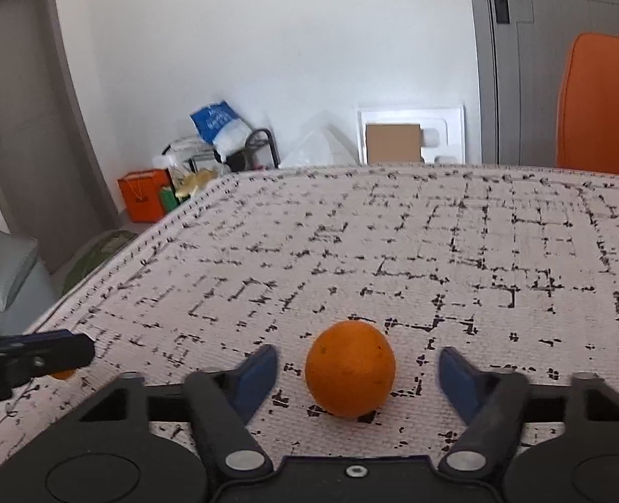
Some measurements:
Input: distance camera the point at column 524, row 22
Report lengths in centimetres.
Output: 106.2 centimetres
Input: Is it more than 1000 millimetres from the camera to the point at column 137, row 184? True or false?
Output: True
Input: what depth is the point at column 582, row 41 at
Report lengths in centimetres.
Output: 41.7 centimetres
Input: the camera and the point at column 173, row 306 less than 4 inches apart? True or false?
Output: False
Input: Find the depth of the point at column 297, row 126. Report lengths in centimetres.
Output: 176.8 centimetres
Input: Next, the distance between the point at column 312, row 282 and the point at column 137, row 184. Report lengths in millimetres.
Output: 2353 millimetres
